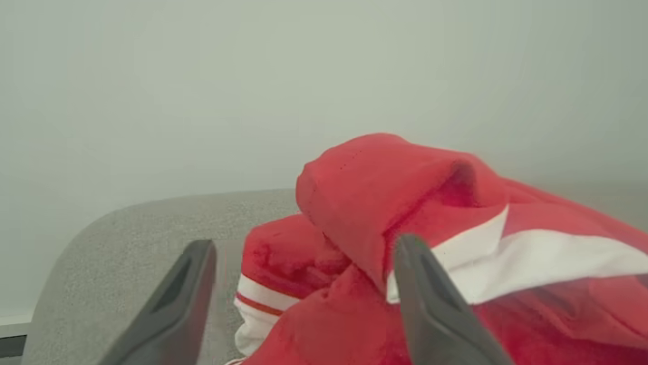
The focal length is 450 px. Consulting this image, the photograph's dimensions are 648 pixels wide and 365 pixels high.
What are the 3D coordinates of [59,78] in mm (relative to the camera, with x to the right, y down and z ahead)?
(-263, -103, 434)

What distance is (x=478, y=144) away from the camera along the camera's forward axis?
2.242ft

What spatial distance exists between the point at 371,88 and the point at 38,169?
15.54 inches

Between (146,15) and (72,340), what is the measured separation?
0.312 meters

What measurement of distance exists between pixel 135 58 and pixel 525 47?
0.482m

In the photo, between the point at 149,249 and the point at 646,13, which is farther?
the point at 646,13

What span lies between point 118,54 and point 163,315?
0.431m

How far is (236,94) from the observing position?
0.509 meters

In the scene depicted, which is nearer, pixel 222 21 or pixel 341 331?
pixel 341 331

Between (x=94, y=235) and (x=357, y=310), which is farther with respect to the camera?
(x=94, y=235)

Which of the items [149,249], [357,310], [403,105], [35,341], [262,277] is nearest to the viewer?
[357,310]

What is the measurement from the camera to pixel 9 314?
56.6cm

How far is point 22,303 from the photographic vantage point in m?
0.563

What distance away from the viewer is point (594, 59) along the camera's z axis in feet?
2.172

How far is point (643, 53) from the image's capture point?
67.2cm

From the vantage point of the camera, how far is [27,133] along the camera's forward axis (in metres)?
0.451

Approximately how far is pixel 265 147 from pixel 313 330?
0.405 m

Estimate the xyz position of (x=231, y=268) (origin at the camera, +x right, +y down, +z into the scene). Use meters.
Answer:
(-0.064, 0.059, 0.301)

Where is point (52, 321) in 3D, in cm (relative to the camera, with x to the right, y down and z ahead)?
(-18.0, 9.2, 27.9)

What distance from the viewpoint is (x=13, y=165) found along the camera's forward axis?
1.521ft

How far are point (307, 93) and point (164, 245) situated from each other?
0.281 metres

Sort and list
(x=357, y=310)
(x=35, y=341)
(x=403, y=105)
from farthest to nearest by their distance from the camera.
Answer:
(x=403, y=105)
(x=35, y=341)
(x=357, y=310)

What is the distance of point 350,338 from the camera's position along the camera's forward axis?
16.7 centimetres
